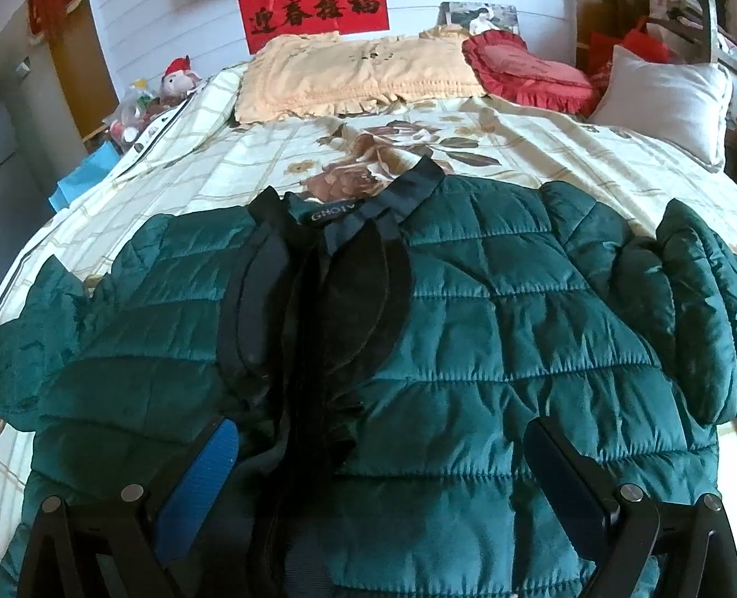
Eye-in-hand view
- Does the gap between the lens and pixel x=442, y=282 exceed 0.1 m?
- yes
- Distance of pixel x=205, y=171 from camera < 0.4 m?
- no
- What's the 3D distance pixel x=157, y=305 to pixel x=533, y=115? Tell me briefly.
- roughly 0.660 m
- From the camera's point of view, which is nearer: pixel x=364, y=139 or pixel x=533, y=115? Tell me briefly.
- Pixel x=364, y=139, I think.
